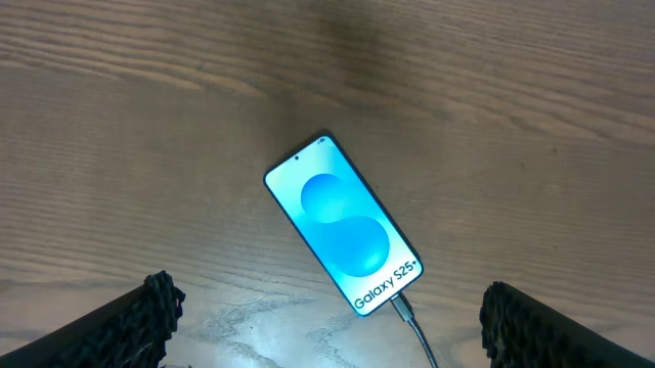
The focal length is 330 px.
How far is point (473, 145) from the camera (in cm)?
32.4
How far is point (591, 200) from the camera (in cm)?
32.8
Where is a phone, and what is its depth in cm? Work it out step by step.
Pixel: (338, 215)
Opposite edges: (292, 151), (394, 294)
Apparent size = sqrt((394 - 292)^2 + (294 - 151)^2) = 176 px
Actual size ≈ 15.8 cm
Depth = focal length * actual size / apparent size = 330 * 15.8 / 176 = 29.6 cm
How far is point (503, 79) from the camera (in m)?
0.333
